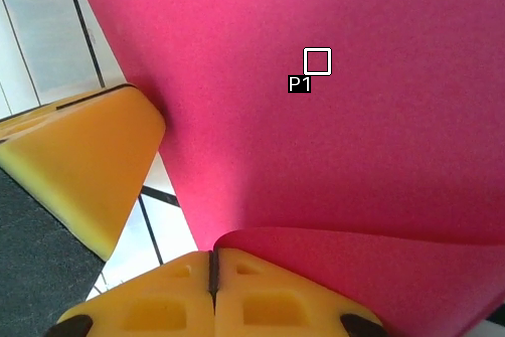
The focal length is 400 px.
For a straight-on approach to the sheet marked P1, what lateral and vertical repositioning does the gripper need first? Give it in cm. right by 1.6 centimetres / up by 5.3 centimetres
